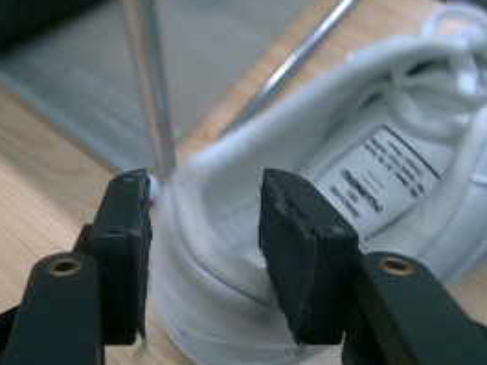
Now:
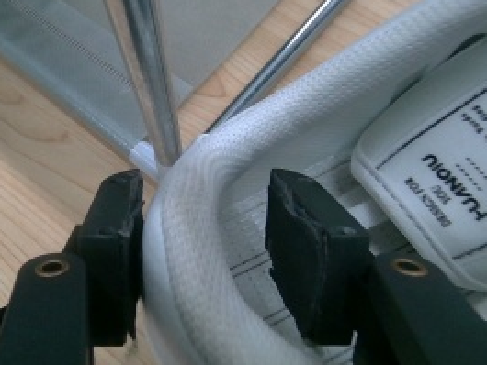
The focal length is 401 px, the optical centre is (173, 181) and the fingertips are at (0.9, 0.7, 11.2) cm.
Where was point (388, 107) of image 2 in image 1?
[321, 141]
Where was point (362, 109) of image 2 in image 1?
[303, 142]
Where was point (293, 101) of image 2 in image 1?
[248, 134]
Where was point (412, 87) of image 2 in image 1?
[335, 127]
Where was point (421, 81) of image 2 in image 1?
[341, 123]
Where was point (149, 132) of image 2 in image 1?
[154, 161]
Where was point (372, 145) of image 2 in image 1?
[309, 165]
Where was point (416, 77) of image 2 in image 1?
[338, 121]
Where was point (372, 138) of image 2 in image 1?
[310, 160]
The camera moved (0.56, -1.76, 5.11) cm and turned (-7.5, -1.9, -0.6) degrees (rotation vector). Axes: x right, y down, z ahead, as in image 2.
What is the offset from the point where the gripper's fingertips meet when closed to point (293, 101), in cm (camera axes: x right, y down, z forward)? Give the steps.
Same point in image 1: (248, 134)
Lens distortion: small
Without the rotation = (248, 134) rotated by (7.5, 1.9, 0.6) degrees = (265, 80)
Disparity in x = 265 - 293 = -28 px
Pixels from centre = 265 - 173 = 92 px
Depth = (focal length · move right - pixels from centre · move ahead) / disparity = (401 · 0.56 - 92 · 5.11) / (-28) = (224.56 - 470.12) / (-28) = -245.56 / (-28) = 8.8 cm
Right of the camera = (x - centre x) · depth / focal length = (293 - 173) · 8.8 / 401 = 2.6 cm
Down from the camera = (y - centre y) · depth / focal length = (101 - 181) · 8.8 / 401 = -1.8 cm
Offset = (right, down, depth) - fingertips = (2.6, -1.8, 8.8) - (0.9, 0.7, 11.2) = (1.7, -2.5, -2.4) cm
Is that point where the fingertips would close? no
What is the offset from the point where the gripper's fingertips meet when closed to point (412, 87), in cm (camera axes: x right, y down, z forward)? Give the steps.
Same point in image 1: (335, 127)
Lens distortion: small
Without the rotation = (335, 127) rotated by (7.5, 1.9, 0.6) degrees = (356, 73)
Disparity in x = 356 - 412 = -56 px
Pixels from centre = 356 - 173 = 183 px
Depth = (focal length · move right - pixels from centre · move ahead) / disparity = (401 · 0.56 - 183 · 5.11) / (-56) = (224.56 - 935.13) / (-56) = -710.57 / (-56) = 12.7 cm
Right of the camera = (x - centre x) · depth / focal length = (412 - 173) · 12.7 / 401 = 7.6 cm
Down from the camera = (y - centre y) · depth / focal length = (87 - 181) · 12.7 / 401 = -3.0 cm
Offset = (right, down, depth) - fingertips = (7.6, -3.0, 12.7) - (0.9, 0.7, 11.2) = (6.7, -3.7, 1.5) cm
Is that point where the fingertips would close? no
